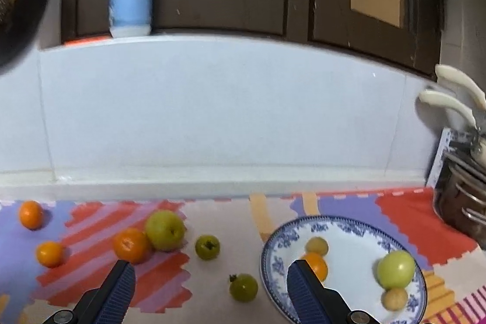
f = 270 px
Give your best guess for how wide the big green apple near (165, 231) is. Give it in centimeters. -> I'd estimate 5cm.
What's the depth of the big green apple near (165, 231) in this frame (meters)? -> Around 0.30m.
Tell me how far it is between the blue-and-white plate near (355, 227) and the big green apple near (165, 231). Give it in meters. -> I get 0.27m.
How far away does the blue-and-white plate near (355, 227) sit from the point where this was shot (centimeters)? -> It's about 35cm away.
